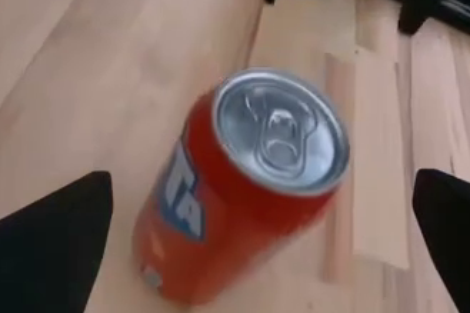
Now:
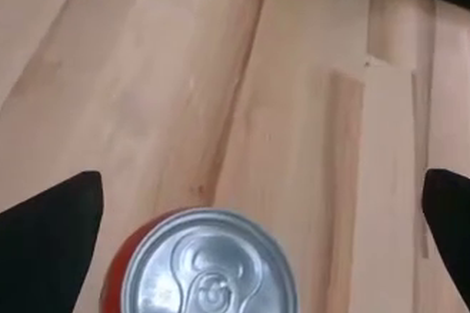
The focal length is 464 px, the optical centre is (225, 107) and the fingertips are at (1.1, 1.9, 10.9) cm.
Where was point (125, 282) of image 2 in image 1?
[212, 117]
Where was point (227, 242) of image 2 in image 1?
[287, 95]
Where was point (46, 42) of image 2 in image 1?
[77, 3]
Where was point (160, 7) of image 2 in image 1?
out of view
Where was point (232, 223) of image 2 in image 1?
[288, 84]
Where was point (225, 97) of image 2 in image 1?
[237, 62]
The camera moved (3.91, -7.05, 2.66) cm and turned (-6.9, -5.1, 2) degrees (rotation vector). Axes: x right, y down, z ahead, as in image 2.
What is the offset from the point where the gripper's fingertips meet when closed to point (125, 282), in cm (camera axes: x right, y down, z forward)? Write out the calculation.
Match in image 1: (212, 117)
Lens distortion: small
Corrected for the turn = (212, 117) rotated by (6.9, 5.1, -2) degrees = (253, 61)
Disparity in y = 61 − 282 = -221 px
Pixels from centre = 61 − 107 = -46 px
Depth = (focal length × move down − pixels from centre × move ahead) / disparity = (464 × (-7.05) − (-46) × 2.66) / (-221) = (-3271.2 − (-122.36)) / (-221) = -3148.84 / (-221) = 14.2 cm
Right of the camera = (x − centre x) × depth / focal length = (125 − 225) × 14.2 / 464 = -3.1 cm
Down from the camera = (y − centre y) × depth / focal length = (282 − 107) × 14.2 / 464 = 5.4 cm
Offset = (right, down, depth) − fingertips = (-3.1, 5.4, 14.2) − (1.1, 1.9, 10.9) = (-4.2, 3.5, 3.3) cm
Between the fingers? no
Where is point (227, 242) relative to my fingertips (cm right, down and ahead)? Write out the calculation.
Match in image 1: (287, 95)
Lens distortion: small
Corrected for the turn = (287, 95) rotated by (6.9, 5.1, -2) degrees = (329, 35)
Disparity in y = 35 − 242 = -207 px
Pixels from centre = 35 − 107 = -72 px
Depth = (focal length × move down − pixels from centre × move ahead) / disparity = (464 × (-7.05) − (-72) × 2.66) / (-207) = (-3271.2 − (-191.52)) / (-207) = -3079.68 / (-207) = 14.9 cm
Right of the camera = (x − centre x) × depth / focal length = (227 − 225) × 14.9 / 464 = 0.1 cm
Down from the camera = (y − centre y) × depth / focal length = (242 − 107) × 14.9 / 464 = 4.3 cm
Offset = (right, down, depth) − fingertips = (0.1, 4.3, 14.9) − (1.1, 1.9, 10.9) = (-1.0, 2.4, 4.0) cm
Between the fingers? no
